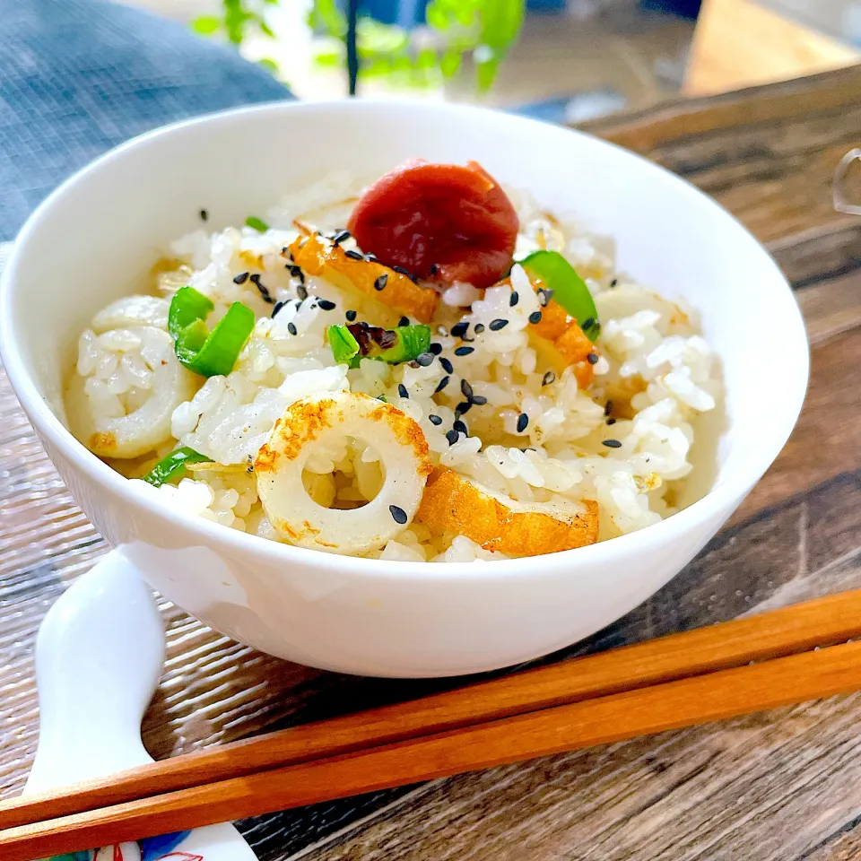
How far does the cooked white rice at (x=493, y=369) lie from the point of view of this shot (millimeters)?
205 mm
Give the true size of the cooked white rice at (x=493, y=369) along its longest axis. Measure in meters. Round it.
0.10 m
